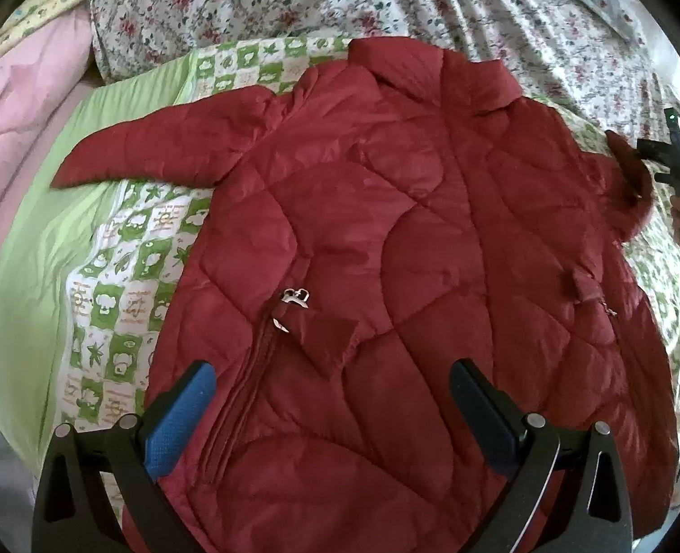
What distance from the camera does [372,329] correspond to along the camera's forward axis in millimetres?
177

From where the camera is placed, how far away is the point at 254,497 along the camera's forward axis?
115mm

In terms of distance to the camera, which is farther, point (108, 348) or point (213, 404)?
point (108, 348)

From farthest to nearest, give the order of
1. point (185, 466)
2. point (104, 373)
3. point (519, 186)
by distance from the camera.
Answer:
1. point (519, 186)
2. point (104, 373)
3. point (185, 466)

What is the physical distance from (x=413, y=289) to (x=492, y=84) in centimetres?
33.4

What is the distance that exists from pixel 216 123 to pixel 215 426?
0.298 metres

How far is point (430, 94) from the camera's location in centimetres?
29.5

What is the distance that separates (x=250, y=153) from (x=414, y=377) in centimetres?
23.7

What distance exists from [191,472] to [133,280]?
185 mm

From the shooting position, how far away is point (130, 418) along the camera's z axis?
0.191 feet

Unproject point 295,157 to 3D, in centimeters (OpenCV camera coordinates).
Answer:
(-3.9, -10.6, 23.0)

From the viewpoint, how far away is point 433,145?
264mm

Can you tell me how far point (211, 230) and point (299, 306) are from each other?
0.345ft

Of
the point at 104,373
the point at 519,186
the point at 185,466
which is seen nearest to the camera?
the point at 185,466

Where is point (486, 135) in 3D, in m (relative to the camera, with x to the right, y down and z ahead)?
(0.189, -0.181, 0.288)

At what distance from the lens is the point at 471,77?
28.2 centimetres

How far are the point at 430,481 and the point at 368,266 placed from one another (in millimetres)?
158

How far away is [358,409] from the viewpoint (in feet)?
0.511

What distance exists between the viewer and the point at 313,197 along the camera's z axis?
0.708ft

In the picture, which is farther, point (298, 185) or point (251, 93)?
point (251, 93)

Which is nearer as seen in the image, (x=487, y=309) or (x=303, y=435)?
(x=303, y=435)

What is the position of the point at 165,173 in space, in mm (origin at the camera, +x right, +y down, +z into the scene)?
(-197, -118, 254)

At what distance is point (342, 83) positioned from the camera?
26.5cm
